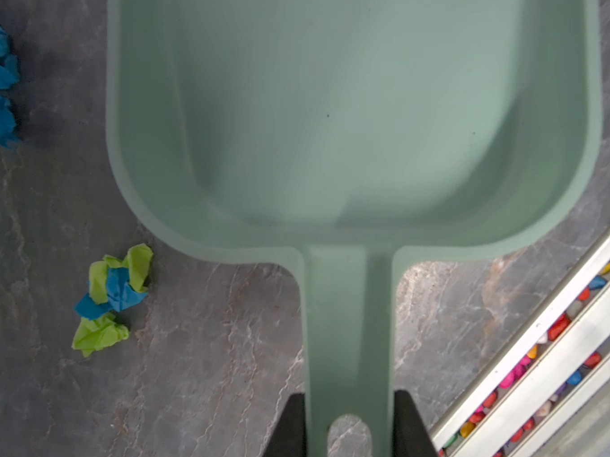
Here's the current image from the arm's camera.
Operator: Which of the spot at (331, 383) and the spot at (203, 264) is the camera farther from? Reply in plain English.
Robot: the spot at (203, 264)
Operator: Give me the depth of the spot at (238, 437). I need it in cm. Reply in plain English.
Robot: Looks like 19.5 cm.
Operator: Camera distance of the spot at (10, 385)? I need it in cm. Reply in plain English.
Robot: The depth is 21.2 cm.
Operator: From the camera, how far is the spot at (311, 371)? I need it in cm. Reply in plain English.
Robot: I'd say 8.4 cm.
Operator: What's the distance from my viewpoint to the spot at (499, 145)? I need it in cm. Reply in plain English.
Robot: Depth: 10.4 cm.
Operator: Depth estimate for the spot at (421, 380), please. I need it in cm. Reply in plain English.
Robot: 16.6 cm from the camera.
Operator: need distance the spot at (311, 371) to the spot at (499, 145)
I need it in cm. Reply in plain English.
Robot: approx 9.7 cm
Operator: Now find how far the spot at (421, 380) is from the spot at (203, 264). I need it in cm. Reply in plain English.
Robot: Roughly 13.7 cm in a straight line.
